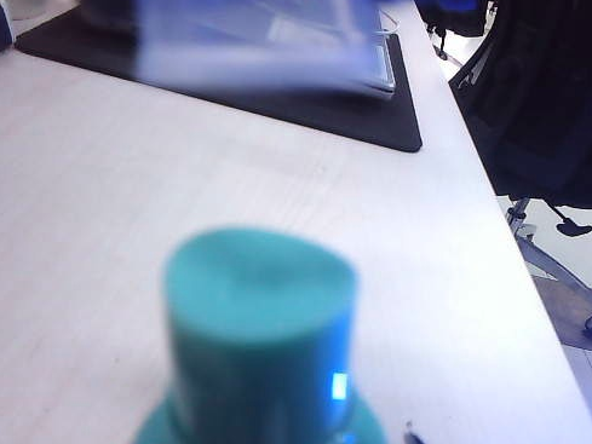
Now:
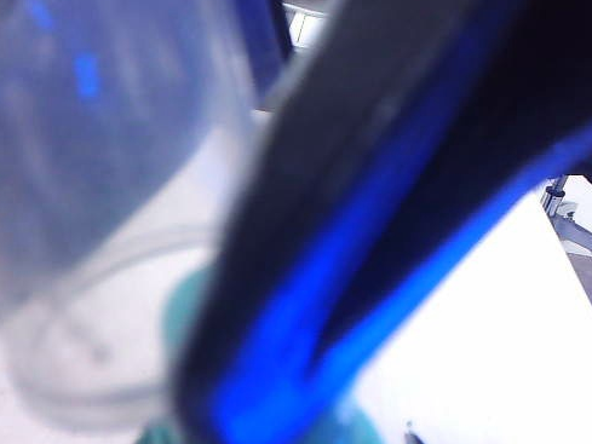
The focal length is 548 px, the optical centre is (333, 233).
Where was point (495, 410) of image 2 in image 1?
[460, 408]
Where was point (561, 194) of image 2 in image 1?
[522, 215]
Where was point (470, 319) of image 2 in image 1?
[439, 322]
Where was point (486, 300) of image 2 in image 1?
[454, 305]
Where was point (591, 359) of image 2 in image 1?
[550, 365]
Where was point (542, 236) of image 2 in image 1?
[509, 248]
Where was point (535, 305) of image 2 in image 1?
[500, 312]
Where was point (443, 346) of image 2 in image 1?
[413, 345]
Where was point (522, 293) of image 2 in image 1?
[488, 300]
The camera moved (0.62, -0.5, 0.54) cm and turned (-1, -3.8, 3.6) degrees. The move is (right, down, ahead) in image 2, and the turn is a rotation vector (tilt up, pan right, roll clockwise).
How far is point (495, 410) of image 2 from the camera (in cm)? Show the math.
In image 1: (460, 408)
Lens distortion: small
Corrected for the turn = (460, 408) rotated by (1, 3.8, -3.6) degrees = (509, 391)
Parallax in y = 391 - 410 = -19 px
Pixels from centre = 391 - 233 = 158 px
Depth = (focal length * move down - pixels from centre * move ahead) / parallax = (548 * (-0.5) - 158 * 0.54) / (-19) = (-274 - 85.32) / (-19) = -359.32 / (-19) = 18.9 cm
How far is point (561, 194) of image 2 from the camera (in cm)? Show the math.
In image 1: (522, 215)
Lens distortion: small
Corrected for the turn = (522, 215) rotated by (1, 3.8, -3.6) degrees = (562, 192)
Parallax in y = 192 - 194 = -2 px, too small to triangulate
Depth by eye ≈ 131.6 cm
